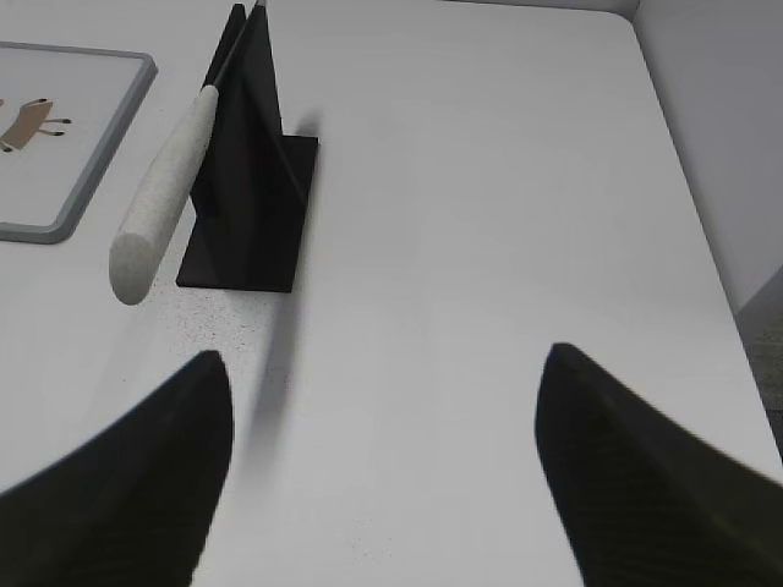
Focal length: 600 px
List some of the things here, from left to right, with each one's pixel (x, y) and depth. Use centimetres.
1. gray-rimmed white tray: [65, 111]; 50.8 cm
2. black metal stand: [250, 192]; 40.0 cm

